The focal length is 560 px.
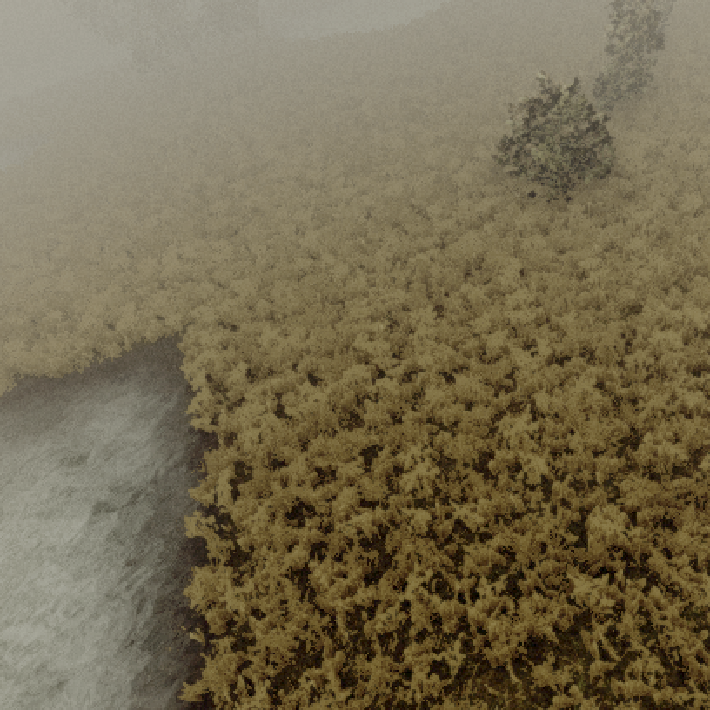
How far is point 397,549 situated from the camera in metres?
8.24

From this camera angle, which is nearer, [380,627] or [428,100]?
[380,627]

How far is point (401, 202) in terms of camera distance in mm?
16838

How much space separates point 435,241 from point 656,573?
10130 mm

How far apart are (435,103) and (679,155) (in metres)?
12.5

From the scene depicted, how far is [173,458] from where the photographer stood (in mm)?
11566

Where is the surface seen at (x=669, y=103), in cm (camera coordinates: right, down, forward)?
(1094, -876, 1790)

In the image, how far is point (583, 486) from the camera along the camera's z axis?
27.3ft

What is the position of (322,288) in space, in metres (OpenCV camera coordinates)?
(-0.76, -1.75, 14.45)

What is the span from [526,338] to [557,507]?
4.00 metres

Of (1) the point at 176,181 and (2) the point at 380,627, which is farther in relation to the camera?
(1) the point at 176,181

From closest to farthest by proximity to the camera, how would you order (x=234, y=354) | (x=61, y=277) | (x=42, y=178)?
1. (x=234, y=354)
2. (x=61, y=277)
3. (x=42, y=178)

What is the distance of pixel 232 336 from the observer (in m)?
13.8

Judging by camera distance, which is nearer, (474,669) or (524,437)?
(474,669)

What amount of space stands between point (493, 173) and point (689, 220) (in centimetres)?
725

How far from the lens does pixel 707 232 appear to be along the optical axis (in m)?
11.9

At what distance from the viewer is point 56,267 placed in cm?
2008

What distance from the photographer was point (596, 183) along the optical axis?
14.6m

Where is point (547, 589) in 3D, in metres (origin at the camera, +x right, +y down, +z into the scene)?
(2.61, 3.14, 7.38)

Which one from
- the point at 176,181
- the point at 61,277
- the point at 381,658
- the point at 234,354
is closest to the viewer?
the point at 381,658
